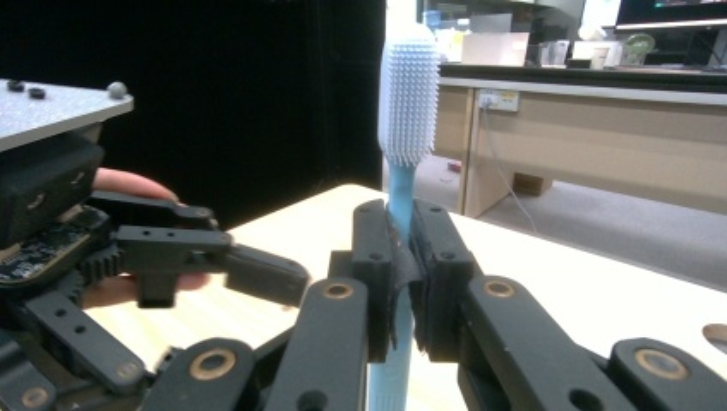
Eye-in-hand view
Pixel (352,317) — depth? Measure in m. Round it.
0.06m
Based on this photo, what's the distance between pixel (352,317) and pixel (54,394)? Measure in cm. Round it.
10cm
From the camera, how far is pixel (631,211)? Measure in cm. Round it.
180cm
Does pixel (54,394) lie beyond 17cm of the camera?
No
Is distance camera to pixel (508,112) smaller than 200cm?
Yes
